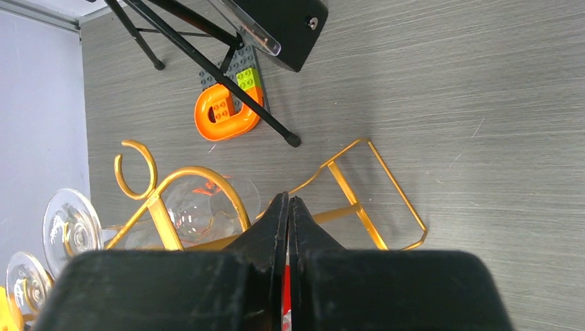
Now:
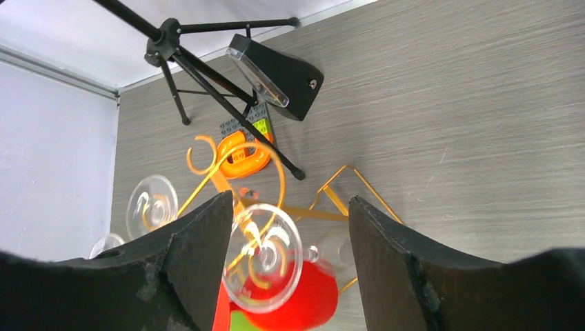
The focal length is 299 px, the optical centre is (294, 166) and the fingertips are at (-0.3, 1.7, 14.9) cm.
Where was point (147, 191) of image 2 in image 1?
[66, 209]
